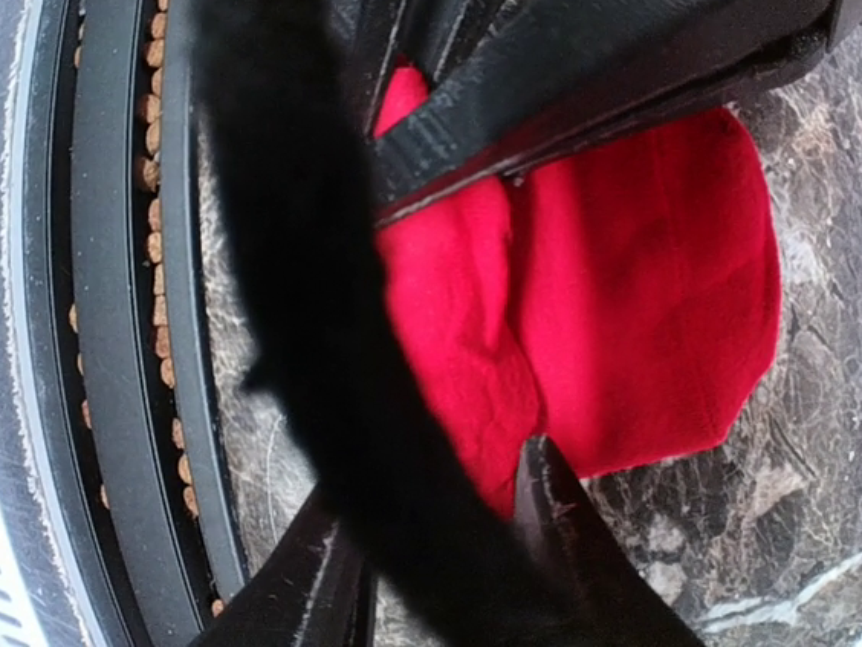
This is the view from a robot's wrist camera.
Pushing the red fabric @ (592, 303) from its right side in the image, would it travel toward the middle or the edge of the photo?
the middle
Would taping a card over the left half of the image leave the red fabric @ (592, 303) mostly uncovered?
yes
